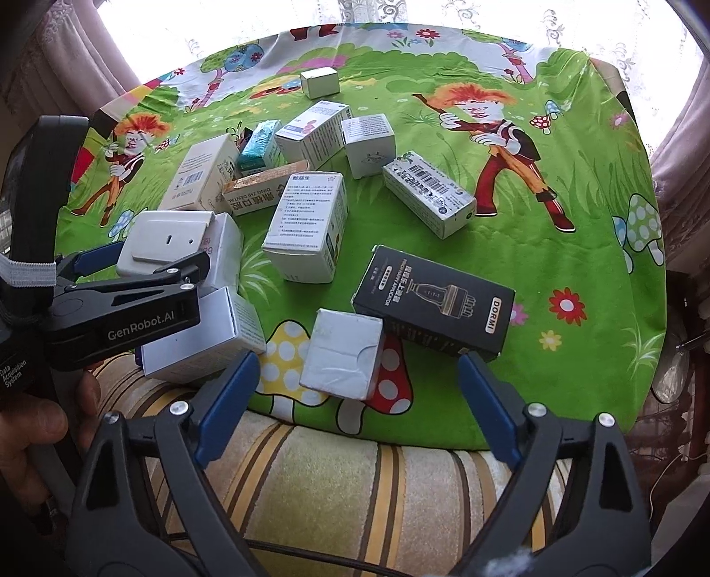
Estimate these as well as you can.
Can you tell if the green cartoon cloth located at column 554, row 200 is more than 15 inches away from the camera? no
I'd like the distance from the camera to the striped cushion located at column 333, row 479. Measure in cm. 10.9
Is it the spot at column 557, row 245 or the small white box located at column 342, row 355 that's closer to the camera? small white box located at column 342, row 355
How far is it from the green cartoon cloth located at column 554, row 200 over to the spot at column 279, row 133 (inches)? 10.3
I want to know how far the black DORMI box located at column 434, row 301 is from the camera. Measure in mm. 135
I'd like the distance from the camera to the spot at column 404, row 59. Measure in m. 0.345
